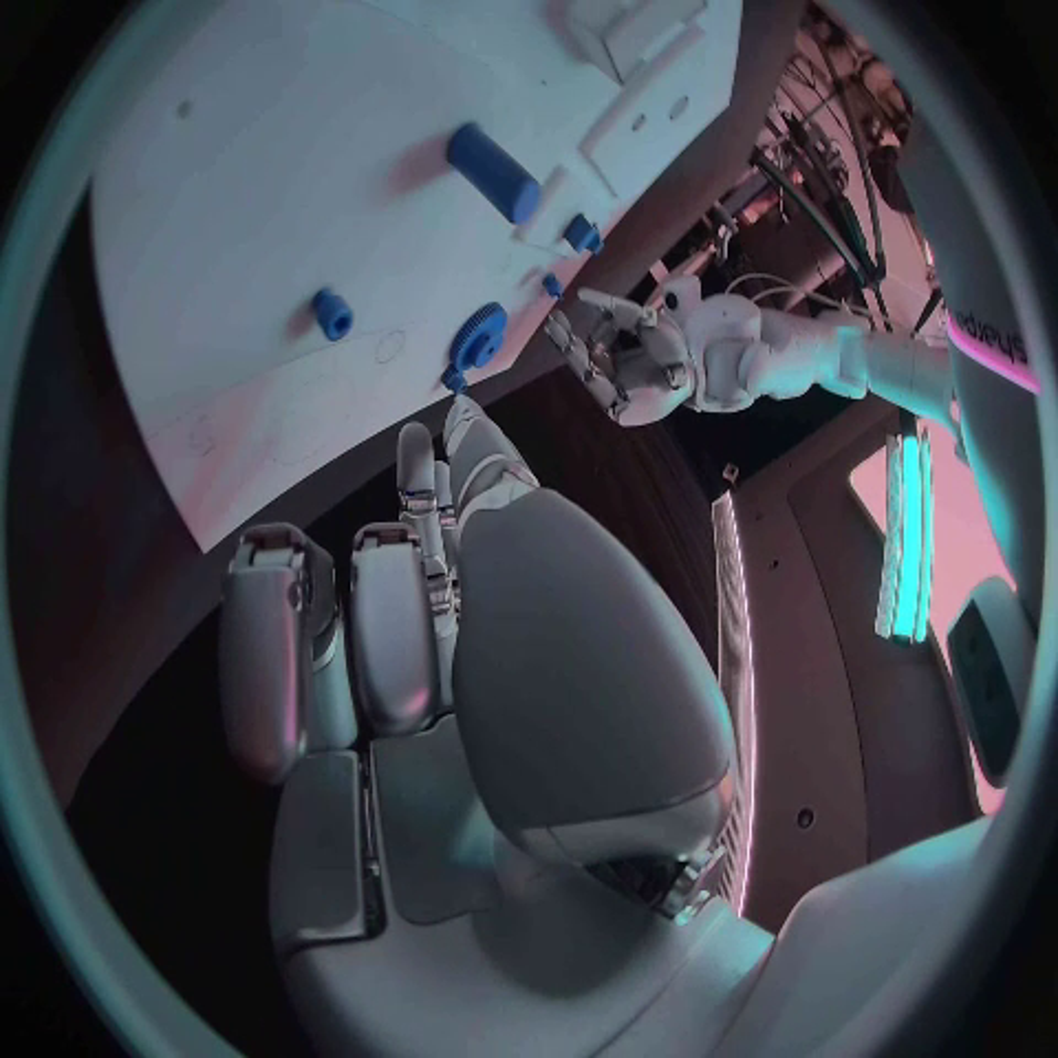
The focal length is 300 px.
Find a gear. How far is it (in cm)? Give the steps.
Location: (474, 336)
Edge pixels: (446, 385), (503, 306)
Size in pixels = √((503 - 446)² + (385 - 306)²) = 97 px
Actual size ≈ 7.8 cm
Distance = focal length · actual size / size in pixels = 300 · 7.8 / 97 = 24.1 cm
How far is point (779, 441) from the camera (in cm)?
226.0
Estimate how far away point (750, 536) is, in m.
2.067
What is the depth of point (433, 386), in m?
0.268
